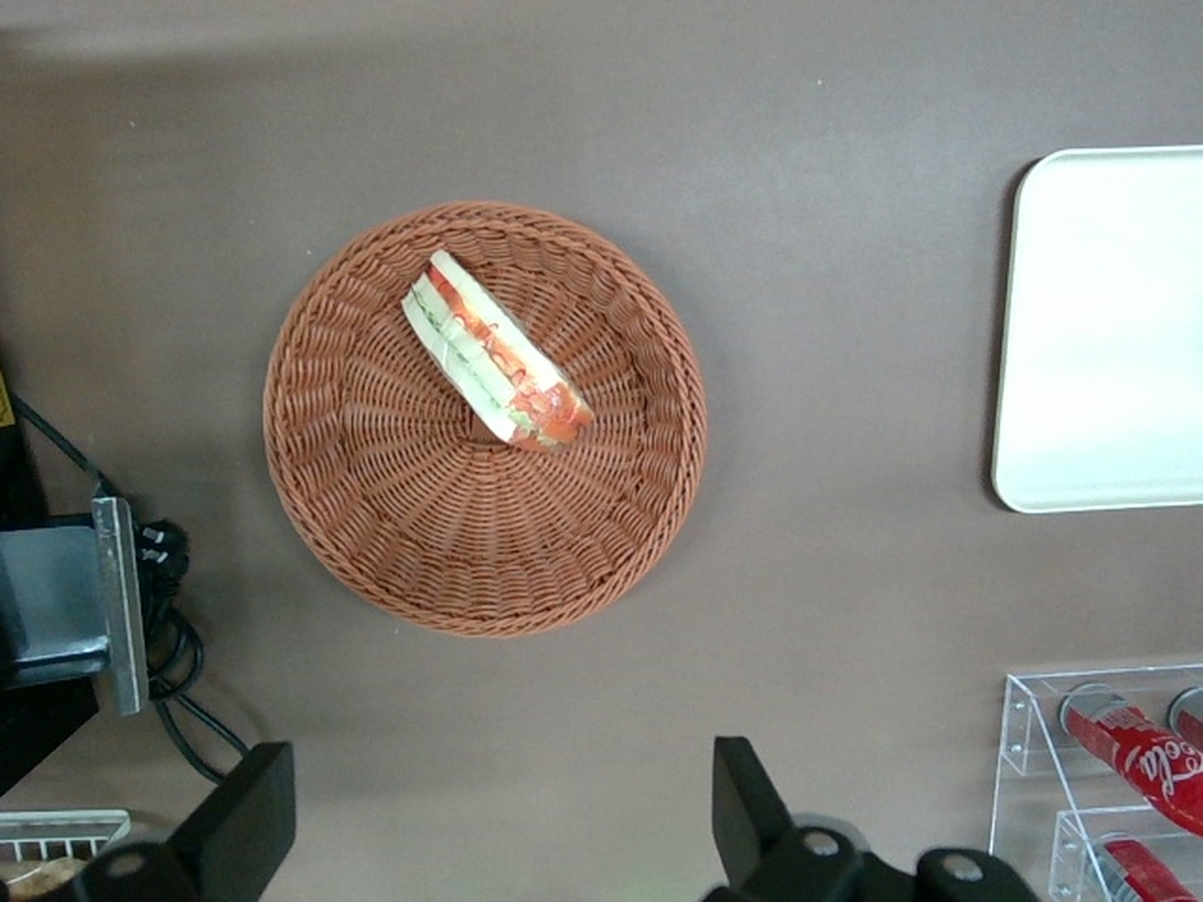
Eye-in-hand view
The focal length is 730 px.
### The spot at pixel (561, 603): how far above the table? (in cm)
4.8 centimetres

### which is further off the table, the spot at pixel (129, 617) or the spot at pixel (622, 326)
the spot at pixel (129, 617)

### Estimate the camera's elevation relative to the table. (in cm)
53.3 centimetres

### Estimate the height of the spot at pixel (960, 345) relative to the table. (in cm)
0.0 centimetres

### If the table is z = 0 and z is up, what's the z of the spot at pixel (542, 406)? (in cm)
12.5 centimetres

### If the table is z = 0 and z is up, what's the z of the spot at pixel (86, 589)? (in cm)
8.1 centimetres

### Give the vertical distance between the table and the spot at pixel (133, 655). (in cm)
9.6 centimetres

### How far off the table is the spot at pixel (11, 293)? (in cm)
0.0 centimetres

